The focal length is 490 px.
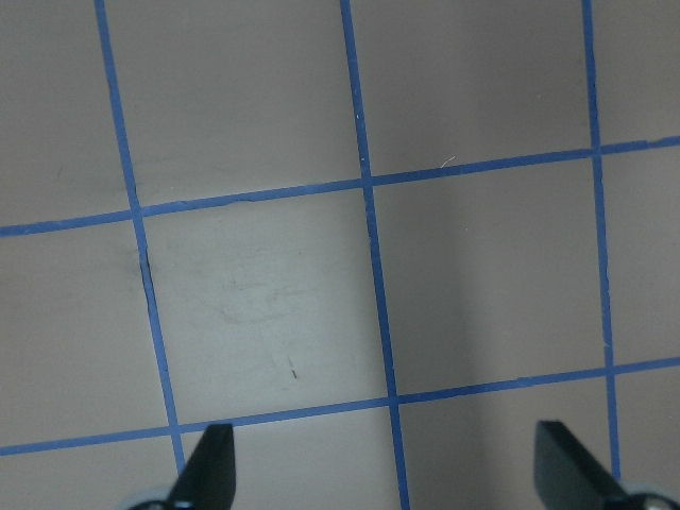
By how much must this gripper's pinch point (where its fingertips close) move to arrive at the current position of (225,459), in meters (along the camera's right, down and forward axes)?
(-0.045, -0.002, -0.025)

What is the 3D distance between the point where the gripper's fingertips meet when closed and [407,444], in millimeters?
417

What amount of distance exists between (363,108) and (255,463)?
40.0cm

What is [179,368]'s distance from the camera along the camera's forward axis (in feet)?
1.731

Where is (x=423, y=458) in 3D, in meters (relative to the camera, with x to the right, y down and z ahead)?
(0.088, 0.228, 0.547)

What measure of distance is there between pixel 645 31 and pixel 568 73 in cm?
8.9

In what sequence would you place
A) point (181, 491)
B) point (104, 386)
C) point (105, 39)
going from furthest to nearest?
point (104, 386) > point (105, 39) > point (181, 491)

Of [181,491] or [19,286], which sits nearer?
[181,491]

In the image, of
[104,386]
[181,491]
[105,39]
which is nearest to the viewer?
[181,491]

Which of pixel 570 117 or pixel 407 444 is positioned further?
pixel 407 444

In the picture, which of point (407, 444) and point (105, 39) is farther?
point (407, 444)

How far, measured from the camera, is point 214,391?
1.744 ft

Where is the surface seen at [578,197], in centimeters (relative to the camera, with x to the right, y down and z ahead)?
(24.6, -6.0, 51.6)

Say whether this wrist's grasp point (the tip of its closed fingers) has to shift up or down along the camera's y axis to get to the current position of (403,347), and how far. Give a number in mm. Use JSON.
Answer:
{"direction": "down", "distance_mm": 43}

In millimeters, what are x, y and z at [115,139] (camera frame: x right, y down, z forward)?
(-232, -116, 497)

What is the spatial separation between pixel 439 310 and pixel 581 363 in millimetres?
169

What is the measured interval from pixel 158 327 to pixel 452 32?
43.0cm

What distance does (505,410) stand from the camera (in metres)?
0.542

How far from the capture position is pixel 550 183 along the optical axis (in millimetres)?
514

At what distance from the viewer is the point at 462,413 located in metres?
0.542

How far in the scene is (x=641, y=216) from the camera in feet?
1.706

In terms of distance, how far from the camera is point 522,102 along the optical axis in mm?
503

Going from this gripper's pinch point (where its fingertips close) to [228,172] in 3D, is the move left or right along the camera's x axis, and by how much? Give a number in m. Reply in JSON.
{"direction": "left", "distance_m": 0.131}

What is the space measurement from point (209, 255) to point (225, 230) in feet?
0.104

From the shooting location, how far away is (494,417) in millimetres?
543

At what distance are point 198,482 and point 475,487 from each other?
1.701 feet

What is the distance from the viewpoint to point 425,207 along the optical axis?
0.514m
